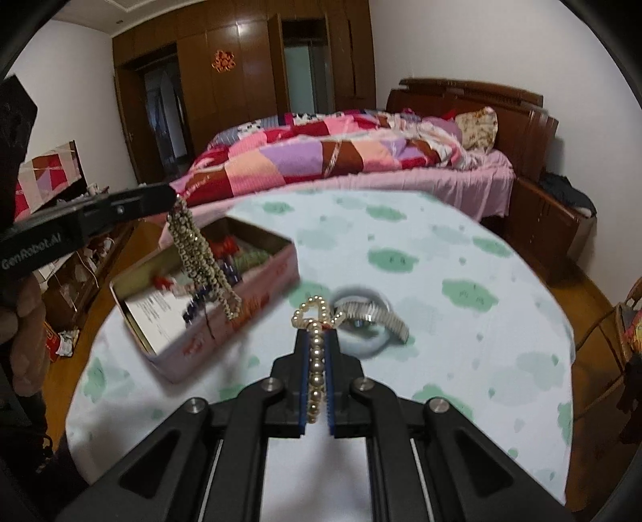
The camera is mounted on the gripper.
**distance camera pixel (236, 140)
Report lengths in mm.**
1467

**Where along the depth axis is pixel (309, 240), counting from the camera in mm?**
353

**camera to pixel (431, 105) distance pls
Report lengths in mm.**
1671

